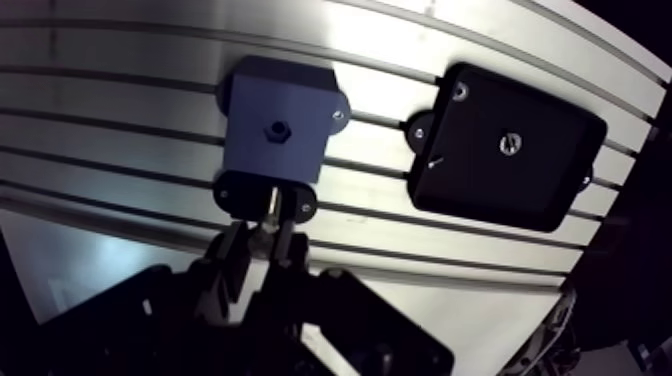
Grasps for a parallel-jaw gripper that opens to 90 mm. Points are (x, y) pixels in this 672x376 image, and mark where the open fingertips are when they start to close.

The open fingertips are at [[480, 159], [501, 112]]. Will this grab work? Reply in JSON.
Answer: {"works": false, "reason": "misses"}

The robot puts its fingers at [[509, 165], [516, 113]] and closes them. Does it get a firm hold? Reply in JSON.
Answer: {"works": true}

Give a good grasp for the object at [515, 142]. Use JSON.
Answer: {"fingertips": [[493, 157], [523, 125]]}

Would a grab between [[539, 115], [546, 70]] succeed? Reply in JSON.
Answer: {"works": true}

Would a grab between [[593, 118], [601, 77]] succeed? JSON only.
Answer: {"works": false, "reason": "finger_hits_object"}

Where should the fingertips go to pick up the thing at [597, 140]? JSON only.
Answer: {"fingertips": [[533, 106], [544, 79]]}

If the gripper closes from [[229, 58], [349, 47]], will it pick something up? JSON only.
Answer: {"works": false, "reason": "slips"}

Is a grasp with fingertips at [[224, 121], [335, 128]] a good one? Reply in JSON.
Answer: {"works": true}

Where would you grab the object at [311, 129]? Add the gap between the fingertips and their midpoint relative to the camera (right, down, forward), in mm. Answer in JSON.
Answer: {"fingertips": [[225, 107], [337, 126]], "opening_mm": 90, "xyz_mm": [-40, -64, 295]}

